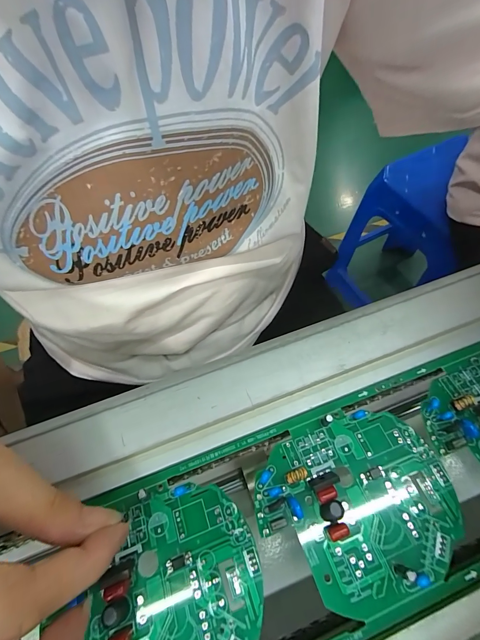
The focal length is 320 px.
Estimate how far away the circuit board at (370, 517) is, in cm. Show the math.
Endpoints: (292, 429), (433, 587)
Actual size ≈ 10.4 cm
Apparent size = √((433 − 292)² + (587 − 429)²) = 212 px
Distance = focal length × actual size / apparent size = 320 × 10.4 / 212 = 15.7 cm
